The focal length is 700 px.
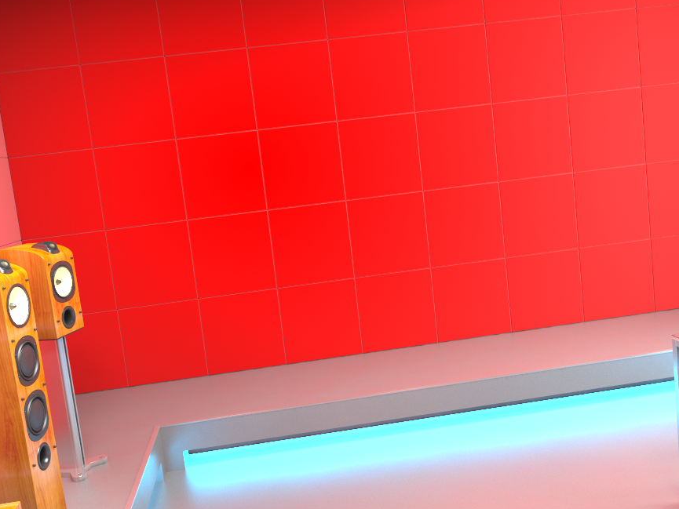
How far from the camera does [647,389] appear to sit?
160 inches

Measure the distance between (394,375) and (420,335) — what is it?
0.60 metres

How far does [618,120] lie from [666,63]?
0.48 metres

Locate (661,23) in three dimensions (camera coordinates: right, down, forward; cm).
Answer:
(207, -149, 452)

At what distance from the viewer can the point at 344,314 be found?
4.48m

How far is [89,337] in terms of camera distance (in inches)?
169

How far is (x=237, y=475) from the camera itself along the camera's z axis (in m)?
3.52

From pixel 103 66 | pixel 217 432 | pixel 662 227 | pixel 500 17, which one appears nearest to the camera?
pixel 217 432

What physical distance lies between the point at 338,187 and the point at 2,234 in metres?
1.98

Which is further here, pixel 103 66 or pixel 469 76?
pixel 469 76

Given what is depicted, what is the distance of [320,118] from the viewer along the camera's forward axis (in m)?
4.31

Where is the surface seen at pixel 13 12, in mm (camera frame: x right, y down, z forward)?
(-1912, -1424, 4009)

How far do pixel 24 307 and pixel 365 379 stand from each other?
2.02 m

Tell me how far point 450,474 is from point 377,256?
1.58m

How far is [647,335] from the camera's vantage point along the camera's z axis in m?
4.26

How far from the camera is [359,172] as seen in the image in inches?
173

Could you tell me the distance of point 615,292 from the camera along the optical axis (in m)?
4.70

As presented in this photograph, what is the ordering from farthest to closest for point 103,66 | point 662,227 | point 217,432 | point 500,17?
point 662,227 → point 500,17 → point 103,66 → point 217,432

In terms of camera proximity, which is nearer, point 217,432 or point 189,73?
point 217,432

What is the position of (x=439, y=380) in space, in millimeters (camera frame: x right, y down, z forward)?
(546, 692, 3849)

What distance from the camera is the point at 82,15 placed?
4.06 m

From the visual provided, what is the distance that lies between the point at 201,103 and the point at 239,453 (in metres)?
2.07
